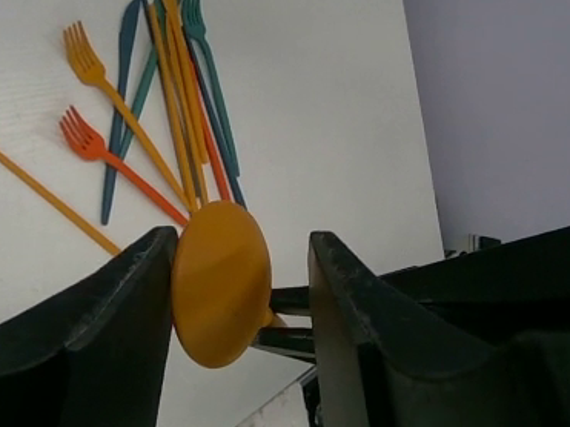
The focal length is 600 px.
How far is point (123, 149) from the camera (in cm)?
46.8
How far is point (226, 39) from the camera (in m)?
0.559
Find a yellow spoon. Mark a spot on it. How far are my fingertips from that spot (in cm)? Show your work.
Where the fingertips would meet: at (243, 240), depth ~ 14.9 cm
Yellow spoon: at (222, 266), depth ~ 14.6 cm
Ahead = object depth - fingertip depth = 14.6 - 14.9 = -0.3 cm
Right of the fingertips ~ -0.5 cm
Down from the fingertips ~ 0.6 cm
Distance = sqrt(ahead**2 + right**2 + down**2) = sqrt((-0.3)**2 + (-0.5)**2 + 0.6**2) = 0.8 cm
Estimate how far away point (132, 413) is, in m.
0.099
